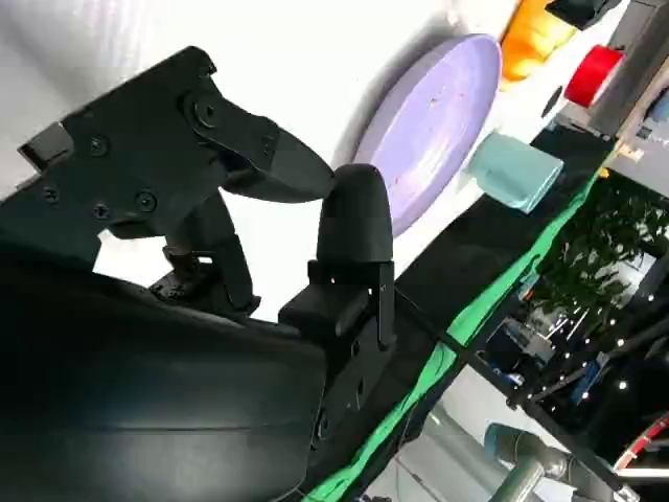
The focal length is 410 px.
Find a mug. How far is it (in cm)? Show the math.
Pixel: (513, 173)
Edge pixels: (498, 201), (526, 144)
Size in the image = sqrt((526 - 498)**2 + (201 - 144)**2) = 64 px
Real size ~ 7.9 cm
Distance = focal length * real size / size in the image = 410 * 7.9 / 64 = 50.6 cm
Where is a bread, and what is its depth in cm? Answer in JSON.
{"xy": [533, 36], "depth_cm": 37.0}
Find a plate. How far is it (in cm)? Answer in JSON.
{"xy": [440, 124], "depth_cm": 37.7}
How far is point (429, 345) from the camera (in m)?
0.922
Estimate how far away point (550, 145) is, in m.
1.048
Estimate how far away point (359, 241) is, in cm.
11.7
